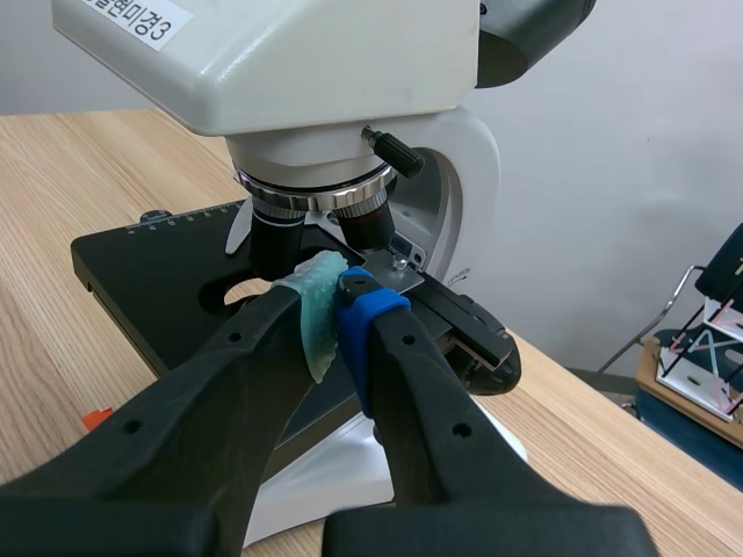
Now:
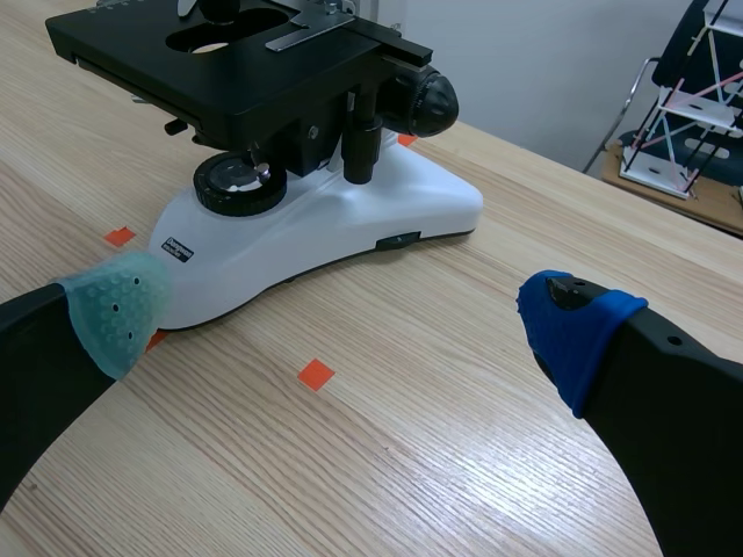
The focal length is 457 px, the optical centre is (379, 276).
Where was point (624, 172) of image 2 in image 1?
[661, 377]
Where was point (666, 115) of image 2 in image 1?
[712, 330]
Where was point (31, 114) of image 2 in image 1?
[65, 242]
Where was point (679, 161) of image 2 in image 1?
[722, 376]
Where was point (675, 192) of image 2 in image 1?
[717, 411]
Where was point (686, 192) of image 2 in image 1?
[730, 414]
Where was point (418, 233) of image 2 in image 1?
hidden
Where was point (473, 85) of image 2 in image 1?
[512, 251]
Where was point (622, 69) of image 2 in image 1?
[664, 267]
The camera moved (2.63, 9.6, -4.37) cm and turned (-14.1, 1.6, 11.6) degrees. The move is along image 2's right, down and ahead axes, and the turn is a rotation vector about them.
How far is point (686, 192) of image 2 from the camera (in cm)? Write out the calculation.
Match in image 1: (730, 414)
Lens distortion: too large to triangulate
Estimated depth: about 104.7 cm
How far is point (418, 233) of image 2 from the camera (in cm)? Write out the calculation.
Match in image 1: hidden, so can't triangulate
Estimated depth: about 40.1 cm
